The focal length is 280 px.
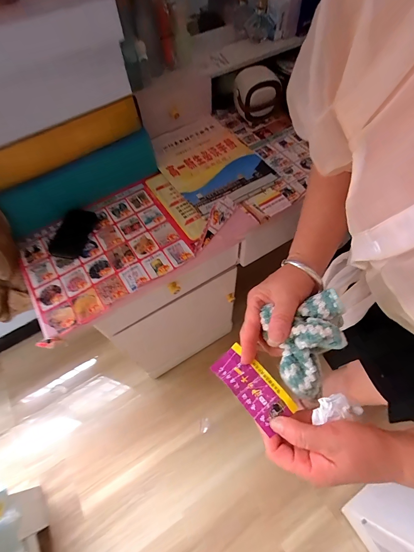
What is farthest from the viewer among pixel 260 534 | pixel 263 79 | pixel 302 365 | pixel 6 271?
pixel 260 534

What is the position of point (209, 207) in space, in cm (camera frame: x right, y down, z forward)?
(0.4, -13.6, 55.5)

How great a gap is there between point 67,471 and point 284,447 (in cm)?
109.3

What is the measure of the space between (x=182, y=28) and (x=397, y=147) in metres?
0.66

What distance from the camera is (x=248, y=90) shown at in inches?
24.81

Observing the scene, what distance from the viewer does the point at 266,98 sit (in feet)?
2.11

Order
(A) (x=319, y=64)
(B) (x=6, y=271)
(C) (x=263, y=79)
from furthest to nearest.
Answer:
(C) (x=263, y=79) > (B) (x=6, y=271) > (A) (x=319, y=64)

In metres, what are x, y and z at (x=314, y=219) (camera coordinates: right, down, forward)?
(0.137, -0.072, 0.356)

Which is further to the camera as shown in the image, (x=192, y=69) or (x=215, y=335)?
(x=215, y=335)

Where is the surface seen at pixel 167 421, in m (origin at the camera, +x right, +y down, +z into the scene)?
(-0.147, 0.541, 1.043)

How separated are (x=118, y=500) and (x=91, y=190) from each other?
3.248ft

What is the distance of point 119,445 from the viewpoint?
101.2 cm

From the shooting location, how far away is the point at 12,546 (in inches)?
30.14

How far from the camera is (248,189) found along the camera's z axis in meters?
0.58

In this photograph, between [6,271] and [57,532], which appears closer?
[6,271]

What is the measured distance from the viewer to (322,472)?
23.0 cm

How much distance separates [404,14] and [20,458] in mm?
1422

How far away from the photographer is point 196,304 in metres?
1.11

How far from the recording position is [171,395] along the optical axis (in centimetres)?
108.8

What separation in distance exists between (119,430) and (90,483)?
0.17m

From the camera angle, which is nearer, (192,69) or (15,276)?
(15,276)

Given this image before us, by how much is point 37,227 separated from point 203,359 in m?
0.79

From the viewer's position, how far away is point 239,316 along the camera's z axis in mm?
1197
